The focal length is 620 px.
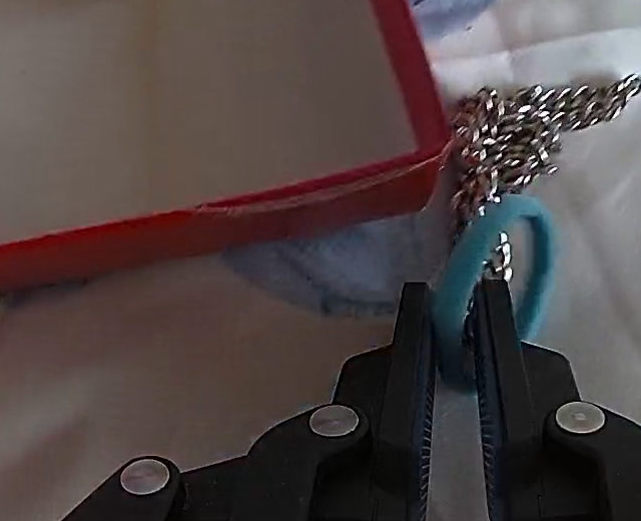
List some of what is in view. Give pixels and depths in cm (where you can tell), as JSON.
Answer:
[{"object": "teal hair tie", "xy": [522, 258]}, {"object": "silver chain", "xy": [522, 127]}, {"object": "red tray", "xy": [63, 246], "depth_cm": 10.8}]

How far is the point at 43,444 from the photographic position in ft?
0.399

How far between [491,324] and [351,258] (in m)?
0.043

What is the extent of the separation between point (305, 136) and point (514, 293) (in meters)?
0.058

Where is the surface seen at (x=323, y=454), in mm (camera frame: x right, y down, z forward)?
(0, 26, 79)

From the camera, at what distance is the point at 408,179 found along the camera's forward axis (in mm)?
115

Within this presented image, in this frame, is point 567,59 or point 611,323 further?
point 567,59

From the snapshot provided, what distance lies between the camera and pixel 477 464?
11.7 cm

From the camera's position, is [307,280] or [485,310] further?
[307,280]

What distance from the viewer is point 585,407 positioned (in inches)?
3.16

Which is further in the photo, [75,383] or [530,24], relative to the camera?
[530,24]

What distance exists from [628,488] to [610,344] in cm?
6.8

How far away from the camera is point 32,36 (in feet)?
0.494

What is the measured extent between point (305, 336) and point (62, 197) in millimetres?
65

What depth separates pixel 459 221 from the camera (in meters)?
0.140

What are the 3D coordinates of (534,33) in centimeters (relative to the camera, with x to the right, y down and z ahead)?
(6.0, -6.4, 15.8)

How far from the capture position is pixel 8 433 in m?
0.122

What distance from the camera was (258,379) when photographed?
128 millimetres
